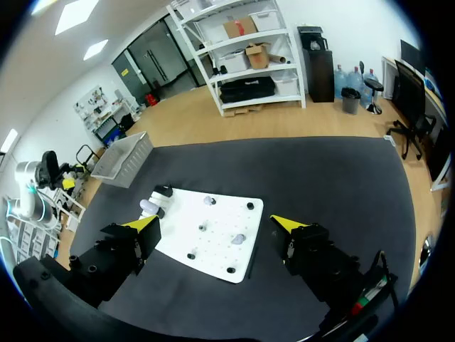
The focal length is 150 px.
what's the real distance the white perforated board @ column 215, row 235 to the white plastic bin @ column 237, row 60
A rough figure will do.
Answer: Approximately 174 centimetres
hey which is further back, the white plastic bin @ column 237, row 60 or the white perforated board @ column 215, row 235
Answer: The white plastic bin
